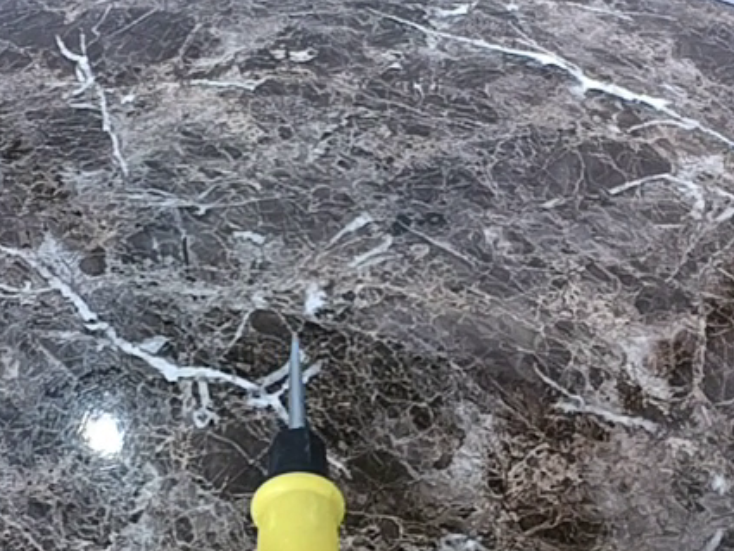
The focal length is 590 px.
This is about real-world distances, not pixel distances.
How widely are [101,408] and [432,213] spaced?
0.581ft

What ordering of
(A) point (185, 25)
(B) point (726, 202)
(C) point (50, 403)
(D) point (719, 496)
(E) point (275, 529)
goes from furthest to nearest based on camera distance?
1. (A) point (185, 25)
2. (B) point (726, 202)
3. (C) point (50, 403)
4. (D) point (719, 496)
5. (E) point (275, 529)

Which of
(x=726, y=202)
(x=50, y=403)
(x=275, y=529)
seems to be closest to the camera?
(x=275, y=529)

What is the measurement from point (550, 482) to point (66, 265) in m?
0.25

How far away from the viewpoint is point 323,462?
0.12 metres

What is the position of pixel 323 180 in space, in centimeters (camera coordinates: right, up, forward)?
(-2.1, 4.7, 29.2)

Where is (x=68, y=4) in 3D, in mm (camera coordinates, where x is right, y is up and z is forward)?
(-229, 218, 392)

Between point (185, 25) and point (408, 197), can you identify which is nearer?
point (408, 197)

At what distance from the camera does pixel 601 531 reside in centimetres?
20.8

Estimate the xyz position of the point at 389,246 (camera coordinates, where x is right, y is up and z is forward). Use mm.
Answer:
(10, 13, 273)

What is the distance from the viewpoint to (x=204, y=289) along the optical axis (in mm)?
264

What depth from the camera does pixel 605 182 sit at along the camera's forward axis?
11.36 inches

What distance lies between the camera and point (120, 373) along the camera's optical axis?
0.24 m

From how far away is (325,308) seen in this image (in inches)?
10.18

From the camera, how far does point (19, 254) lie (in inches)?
10.93

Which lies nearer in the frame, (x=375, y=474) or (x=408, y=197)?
(x=375, y=474)

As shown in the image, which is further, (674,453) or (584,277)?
(584,277)

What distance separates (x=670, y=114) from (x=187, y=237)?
0.28 m

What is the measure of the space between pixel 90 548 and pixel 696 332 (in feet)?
0.93

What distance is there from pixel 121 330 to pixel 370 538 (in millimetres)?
145

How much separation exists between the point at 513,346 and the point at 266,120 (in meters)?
0.18

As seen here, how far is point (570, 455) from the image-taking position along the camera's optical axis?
0.735 feet

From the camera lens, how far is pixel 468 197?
0.935 feet
